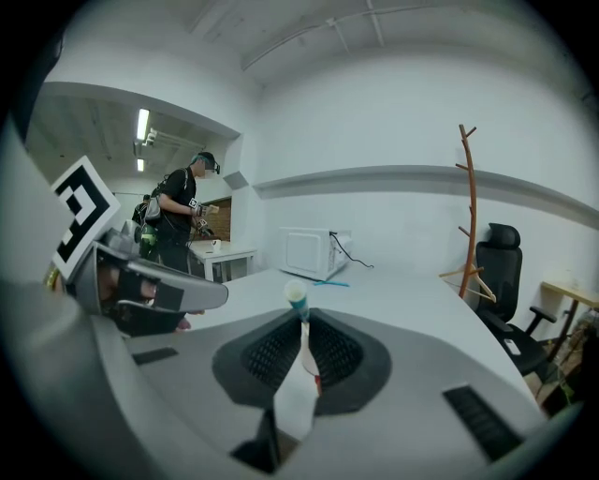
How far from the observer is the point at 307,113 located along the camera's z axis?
115.4 cm

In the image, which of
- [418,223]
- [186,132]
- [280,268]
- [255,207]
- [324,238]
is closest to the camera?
[324,238]

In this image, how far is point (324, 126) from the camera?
3.528 ft

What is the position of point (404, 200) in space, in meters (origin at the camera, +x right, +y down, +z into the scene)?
(0.771, -0.288, 0.919)

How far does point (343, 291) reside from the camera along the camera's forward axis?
0.57 meters

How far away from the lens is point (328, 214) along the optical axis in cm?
125.8

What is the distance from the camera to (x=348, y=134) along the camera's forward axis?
0.98m

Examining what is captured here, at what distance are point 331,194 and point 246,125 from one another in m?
1.43

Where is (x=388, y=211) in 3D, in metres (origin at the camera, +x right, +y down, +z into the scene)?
(0.665, -0.208, 0.989)

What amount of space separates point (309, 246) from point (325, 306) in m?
0.29

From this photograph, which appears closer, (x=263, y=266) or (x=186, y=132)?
(x=263, y=266)

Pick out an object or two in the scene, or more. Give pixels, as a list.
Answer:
- straw [298, 302]

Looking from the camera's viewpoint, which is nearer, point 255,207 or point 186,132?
point 255,207

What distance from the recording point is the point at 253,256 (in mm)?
1443

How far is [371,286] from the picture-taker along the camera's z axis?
618 mm

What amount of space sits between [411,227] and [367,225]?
13.34 inches

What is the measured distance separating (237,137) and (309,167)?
111.8 cm

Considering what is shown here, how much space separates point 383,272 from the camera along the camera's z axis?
0.83 meters
